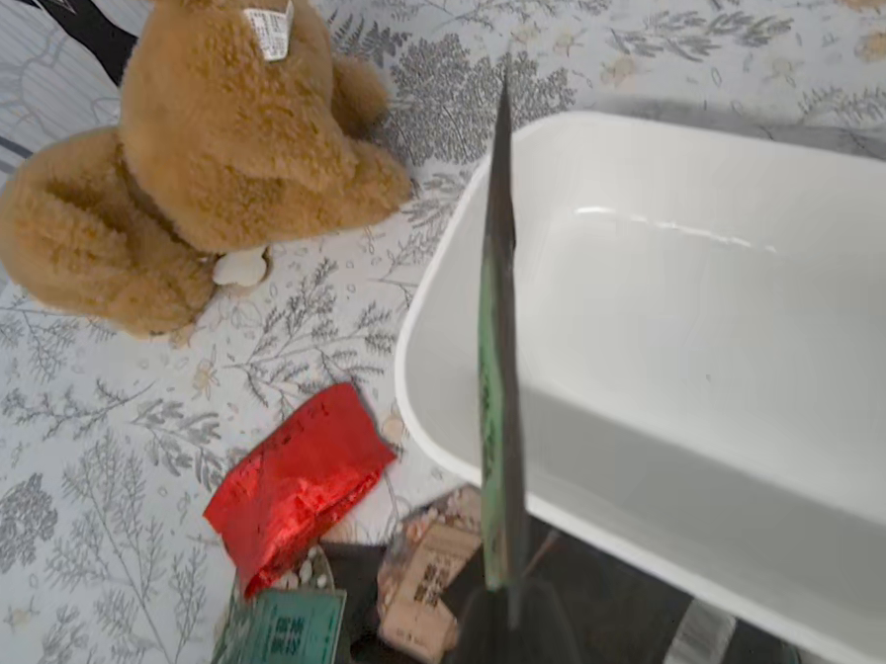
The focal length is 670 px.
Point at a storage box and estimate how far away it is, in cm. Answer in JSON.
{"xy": [753, 371], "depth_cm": 29.8}
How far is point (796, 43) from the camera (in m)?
0.37
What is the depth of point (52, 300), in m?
0.39
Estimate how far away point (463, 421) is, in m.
0.31
